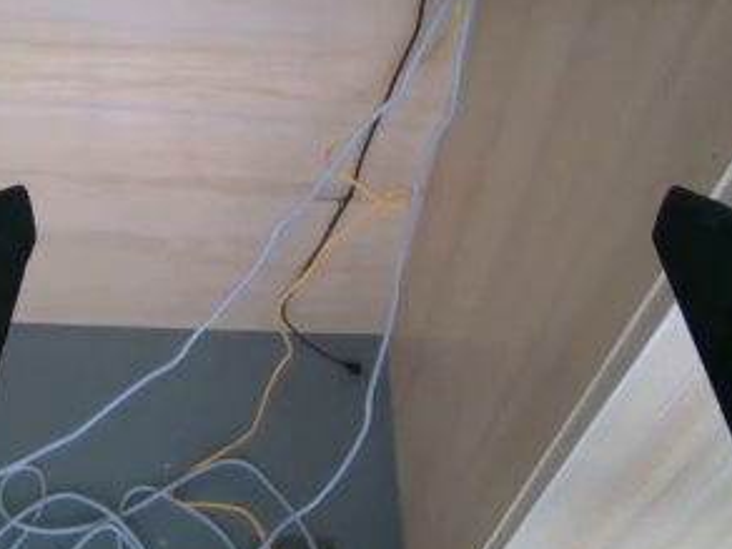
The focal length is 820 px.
### Please tell me the depth of point [690, 394] as seen from the camera. (Unit: mm) Digits only.
563

### Need depth of point [424, 131] from the camera. (Unit: mm) Digits only.
1049

### I want to know how far point [144, 362] is from the camera. (Unit: mm) Digits only.
1303

### checking depth order, point [602, 374] or point [99, 154] nearer the camera?
point [602, 374]

### For this image, is point [362, 144] less than 700 millimetres away from the camera? Answer yes or no.
No.

### Give me the range from the camera to point [99, 402]. (Unit: mm) Digits only.
1257

